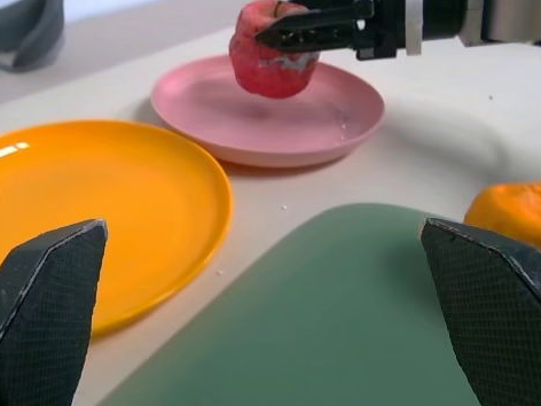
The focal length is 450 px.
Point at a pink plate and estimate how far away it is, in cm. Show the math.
Pixel: (312, 127)
Endpoints: (153, 103), (379, 122)
Span in the image = sqrt((379 - 153)**2 + (122 - 103)**2) = 227 px
True span ~ 17.7 cm
Depth = focal length * true span / span in the image = 450 * 17.7 / 227 = 35.1 cm
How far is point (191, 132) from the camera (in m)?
0.35
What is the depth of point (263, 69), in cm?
33.8
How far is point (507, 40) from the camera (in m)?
0.28
